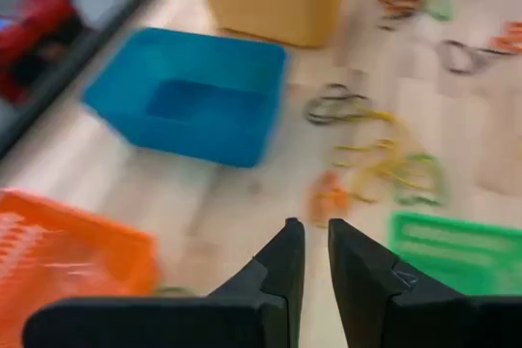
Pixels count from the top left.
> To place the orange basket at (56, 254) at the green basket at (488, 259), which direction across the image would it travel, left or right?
right
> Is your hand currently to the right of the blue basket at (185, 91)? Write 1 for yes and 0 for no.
1
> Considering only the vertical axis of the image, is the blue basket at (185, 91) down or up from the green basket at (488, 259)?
up
